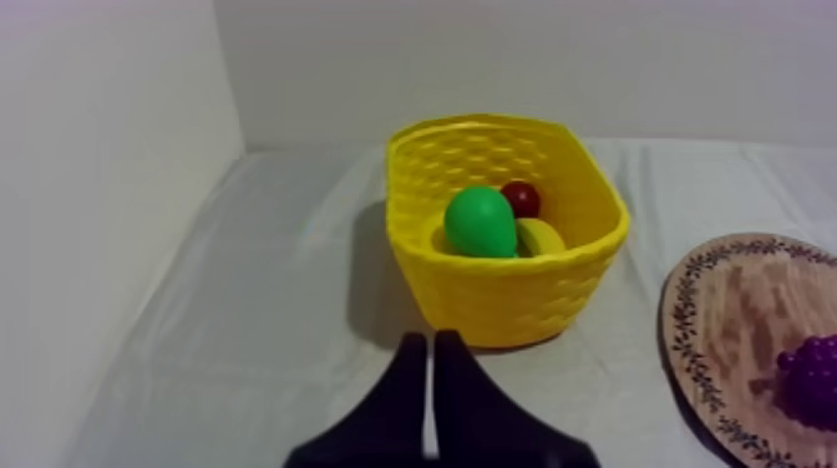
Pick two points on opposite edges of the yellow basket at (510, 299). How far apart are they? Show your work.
True span ≈ 17.5 cm
Opposite edges: (387, 230), (627, 230)
Span in pixels = 627 - 387 = 240 px
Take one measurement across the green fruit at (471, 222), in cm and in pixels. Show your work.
True span ≈ 6.4 cm
Opposite edges: (445, 222), (513, 222)
Span in pixels = 513 - 445 = 68 px
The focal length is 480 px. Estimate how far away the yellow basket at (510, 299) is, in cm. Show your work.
Depth = focal length · true span / span in pixels = 480 · 17.5 / 240 = 35.0 cm
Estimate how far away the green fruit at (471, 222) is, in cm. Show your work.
Depth = focal length · true span / span in pixels = 480 · 6.4 / 68 = 45.2 cm
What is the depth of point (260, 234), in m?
0.557
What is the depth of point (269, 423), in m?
0.353
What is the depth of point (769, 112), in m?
0.628
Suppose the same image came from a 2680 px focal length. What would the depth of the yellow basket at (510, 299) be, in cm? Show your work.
Depth = focal length · true span / span in pixels = 2680 · 17.5 / 240 = 195.4 cm
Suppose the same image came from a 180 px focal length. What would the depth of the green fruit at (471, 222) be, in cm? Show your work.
Depth = focal length · true span / span in pixels = 180 · 6.4 / 68 = 16.9 cm
